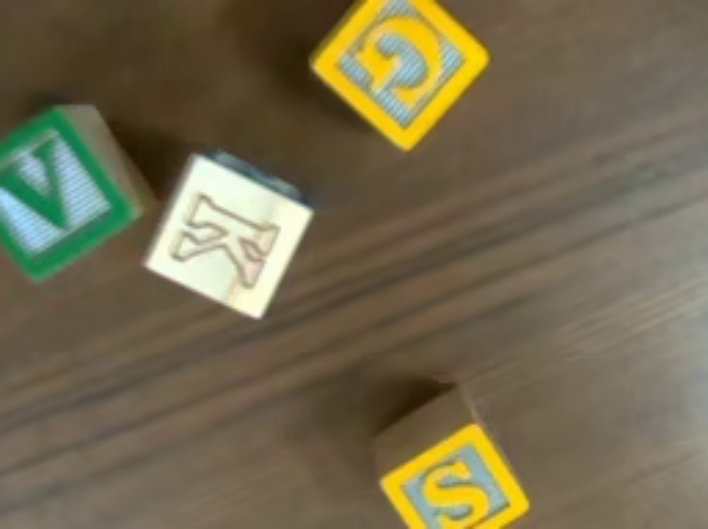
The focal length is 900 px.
Question: How far should the jaws open to grab the yellow cube at (398, 59), in centimetres?
Answer: 3.0

Question: Please tell me the depth of the yellow cube at (398, 59) as seen from the camera. I need it in centimetres.
Answer: 20.4

